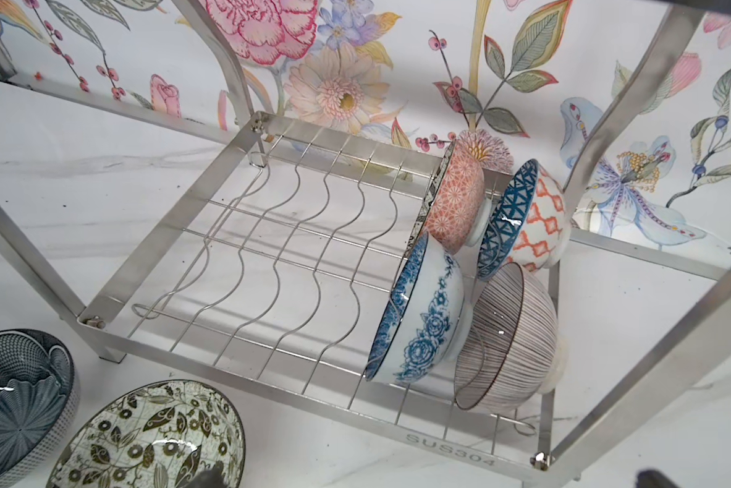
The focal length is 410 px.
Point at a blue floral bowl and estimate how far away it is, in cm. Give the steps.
Pixel: (426, 318)
Edge pixels: (404, 382), (449, 255)
Apparent size = √((449 - 404)² + (382 - 255)²) = 135 px
Physical size ≈ 9.0 cm
Depth = focal length · physical size / apparent size = 410 · 9.0 / 135 = 27.3 cm
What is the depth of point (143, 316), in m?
0.39
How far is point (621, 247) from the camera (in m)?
0.53
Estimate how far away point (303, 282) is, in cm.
43.2
